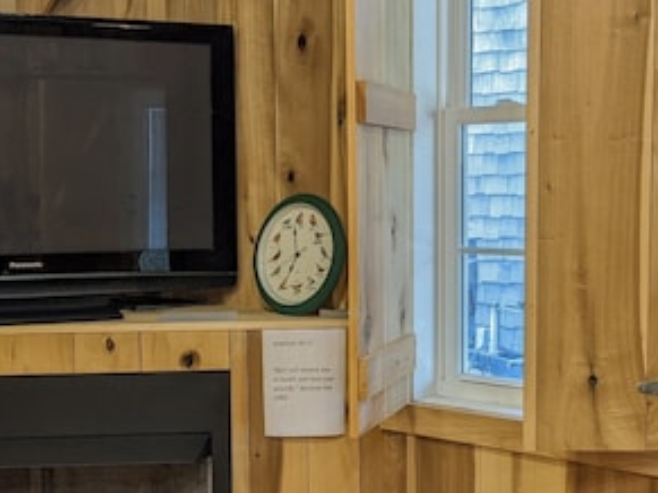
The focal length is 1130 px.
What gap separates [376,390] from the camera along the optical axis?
236cm

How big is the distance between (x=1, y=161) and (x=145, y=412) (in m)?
0.67

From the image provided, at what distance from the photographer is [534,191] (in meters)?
2.18

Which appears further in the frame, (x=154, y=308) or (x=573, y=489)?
(x=154, y=308)

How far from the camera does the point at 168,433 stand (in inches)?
101

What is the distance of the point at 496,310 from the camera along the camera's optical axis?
2.61 m

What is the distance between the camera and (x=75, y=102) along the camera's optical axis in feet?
8.82

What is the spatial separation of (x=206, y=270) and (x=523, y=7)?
3.21 ft

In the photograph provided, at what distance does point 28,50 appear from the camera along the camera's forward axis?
105 inches

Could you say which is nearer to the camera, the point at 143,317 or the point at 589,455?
the point at 589,455

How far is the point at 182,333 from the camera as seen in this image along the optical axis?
2565 mm

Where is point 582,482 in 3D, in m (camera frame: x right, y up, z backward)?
(0.52, -0.49, -2.29)

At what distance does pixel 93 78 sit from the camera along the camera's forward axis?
8.84 ft

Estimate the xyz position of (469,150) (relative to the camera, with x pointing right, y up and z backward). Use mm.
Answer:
(330, 225, -2646)

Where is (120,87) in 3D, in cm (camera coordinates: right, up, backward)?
(-49, 38, -271)

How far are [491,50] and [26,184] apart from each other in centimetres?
113

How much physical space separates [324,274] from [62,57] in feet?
2.60

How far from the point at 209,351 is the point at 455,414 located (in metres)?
0.58

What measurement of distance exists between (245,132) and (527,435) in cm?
112

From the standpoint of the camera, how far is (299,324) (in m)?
2.55

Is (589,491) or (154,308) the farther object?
(154,308)
